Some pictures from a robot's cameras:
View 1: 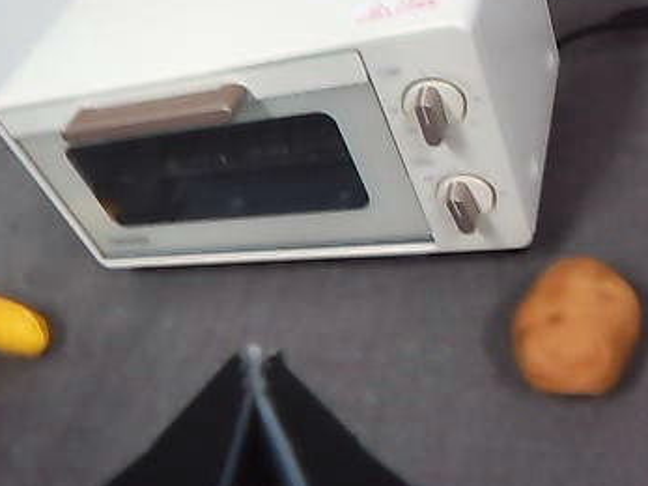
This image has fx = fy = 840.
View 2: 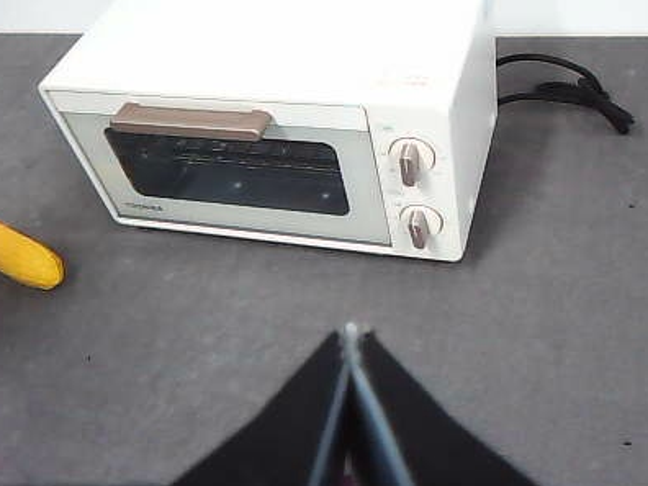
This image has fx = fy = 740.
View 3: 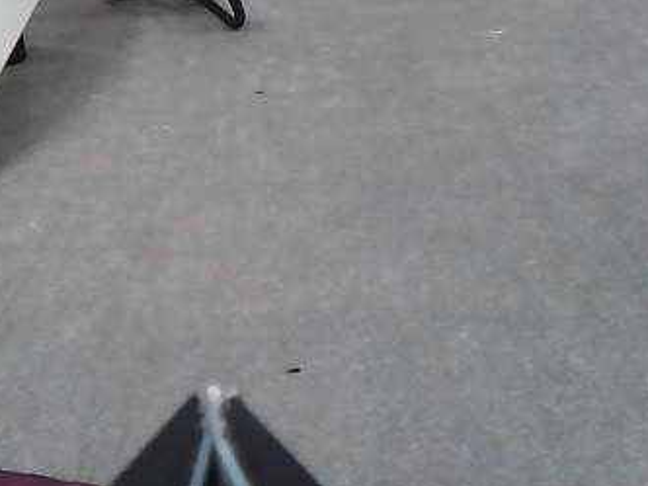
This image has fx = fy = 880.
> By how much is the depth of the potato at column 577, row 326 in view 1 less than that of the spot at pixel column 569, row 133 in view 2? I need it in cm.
29.6 centimetres
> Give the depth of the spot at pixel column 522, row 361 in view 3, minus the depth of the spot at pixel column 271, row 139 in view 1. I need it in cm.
-22.1 centimetres
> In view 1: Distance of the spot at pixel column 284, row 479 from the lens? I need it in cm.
9.7 centimetres
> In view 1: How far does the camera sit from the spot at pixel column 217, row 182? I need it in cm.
59.9 centimetres
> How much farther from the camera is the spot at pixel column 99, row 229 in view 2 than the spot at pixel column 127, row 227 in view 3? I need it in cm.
41.5 centimetres
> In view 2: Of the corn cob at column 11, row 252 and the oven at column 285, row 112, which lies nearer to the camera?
the oven
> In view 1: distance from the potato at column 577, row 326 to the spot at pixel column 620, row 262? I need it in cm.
10.7 centimetres
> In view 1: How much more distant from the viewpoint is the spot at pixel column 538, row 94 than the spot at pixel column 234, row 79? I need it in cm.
8.7 centimetres
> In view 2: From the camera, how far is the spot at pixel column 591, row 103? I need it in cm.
77.6 centimetres
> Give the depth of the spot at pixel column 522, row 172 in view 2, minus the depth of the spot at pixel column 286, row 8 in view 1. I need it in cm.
22.0 centimetres
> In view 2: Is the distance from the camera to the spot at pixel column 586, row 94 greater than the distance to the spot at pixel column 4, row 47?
no
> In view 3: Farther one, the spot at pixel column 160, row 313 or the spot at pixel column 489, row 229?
the spot at pixel column 489, row 229
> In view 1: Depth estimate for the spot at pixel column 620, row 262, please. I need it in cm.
56.7 centimetres
